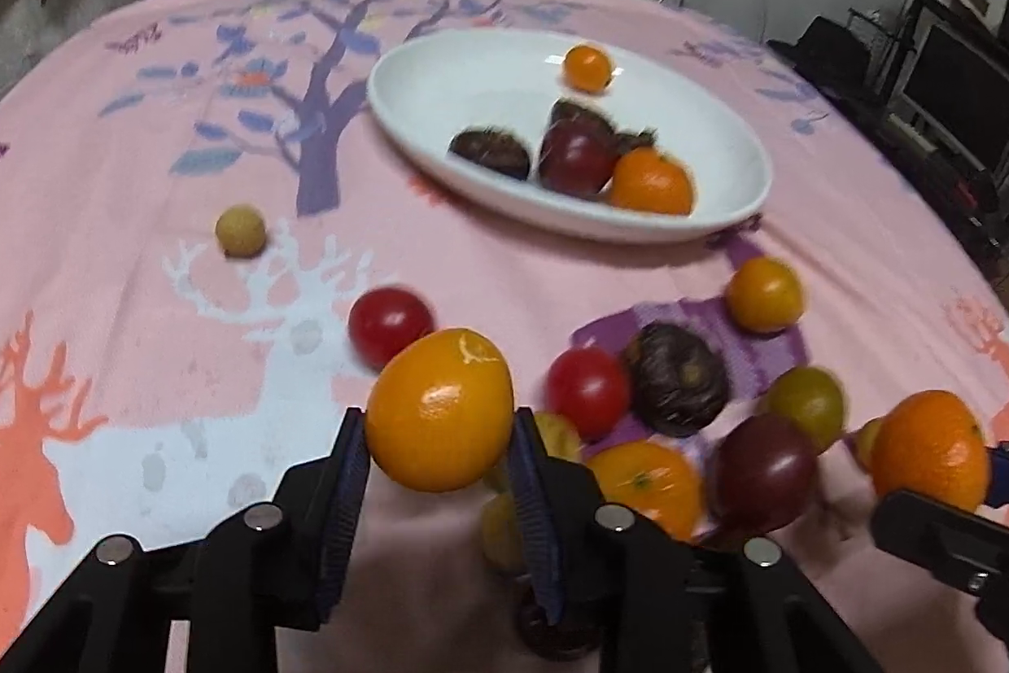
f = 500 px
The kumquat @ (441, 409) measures 3 cm across.
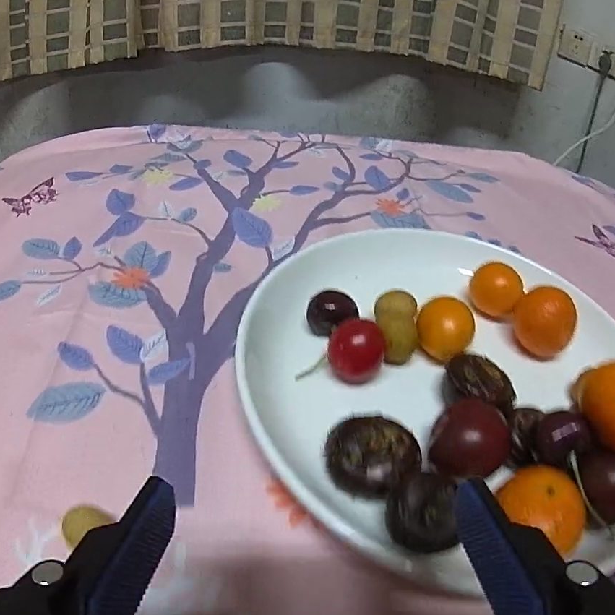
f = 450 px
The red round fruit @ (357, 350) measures 3 cm across.
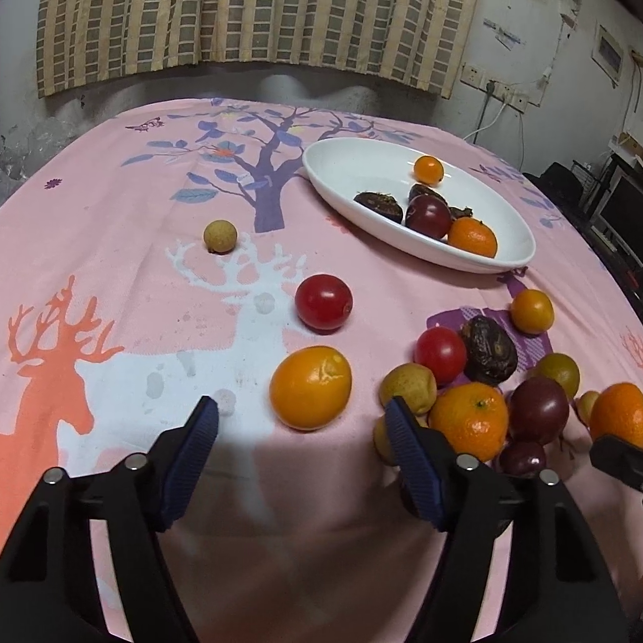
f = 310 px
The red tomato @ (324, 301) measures 3 cm across.
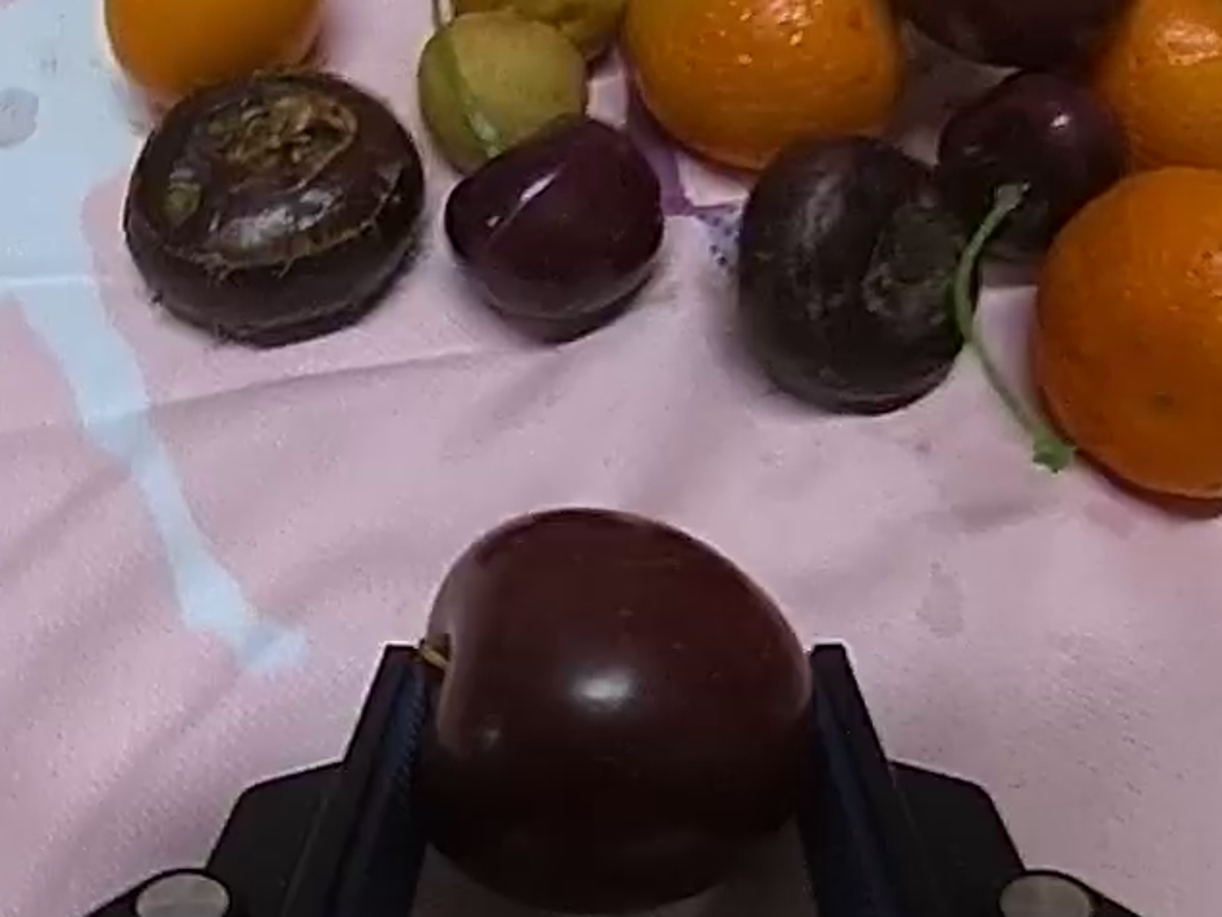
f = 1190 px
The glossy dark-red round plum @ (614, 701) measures 3 cm across.
